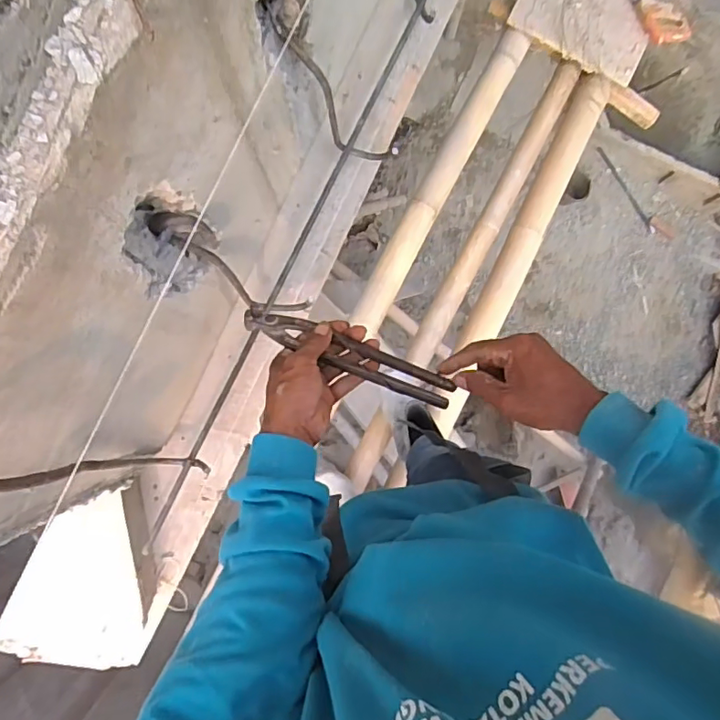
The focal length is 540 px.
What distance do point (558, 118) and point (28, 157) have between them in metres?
1.43

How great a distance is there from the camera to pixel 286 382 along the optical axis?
0.47 metres

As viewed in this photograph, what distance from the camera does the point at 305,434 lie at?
0.48m

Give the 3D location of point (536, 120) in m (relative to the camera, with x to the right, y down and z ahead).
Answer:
(0.461, -0.625, 1.410)

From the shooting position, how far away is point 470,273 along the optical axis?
53.82 inches

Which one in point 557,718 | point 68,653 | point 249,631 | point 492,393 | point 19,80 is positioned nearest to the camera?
point 557,718

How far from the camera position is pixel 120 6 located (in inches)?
10.74

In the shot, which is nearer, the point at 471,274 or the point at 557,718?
the point at 557,718

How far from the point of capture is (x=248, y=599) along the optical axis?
377mm

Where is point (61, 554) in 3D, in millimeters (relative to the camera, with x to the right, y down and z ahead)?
(-370, 241, 670)

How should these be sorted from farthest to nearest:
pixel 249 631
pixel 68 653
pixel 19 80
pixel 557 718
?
pixel 68 653 → pixel 249 631 → pixel 19 80 → pixel 557 718

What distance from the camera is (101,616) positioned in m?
0.67

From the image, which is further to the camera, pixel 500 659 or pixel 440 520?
pixel 440 520

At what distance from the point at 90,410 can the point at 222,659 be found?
0.660 feet

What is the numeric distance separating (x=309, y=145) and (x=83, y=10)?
1.322 feet

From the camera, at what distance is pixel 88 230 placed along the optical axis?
0.32m

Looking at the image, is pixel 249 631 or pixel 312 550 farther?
pixel 312 550

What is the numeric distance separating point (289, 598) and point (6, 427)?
215 millimetres

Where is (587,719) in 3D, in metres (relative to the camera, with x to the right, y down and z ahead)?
(0.087, 0.137, 0.207)

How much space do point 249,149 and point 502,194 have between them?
3.398ft

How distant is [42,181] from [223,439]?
452mm

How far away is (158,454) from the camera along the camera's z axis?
0.63m

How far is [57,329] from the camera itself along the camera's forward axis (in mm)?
327
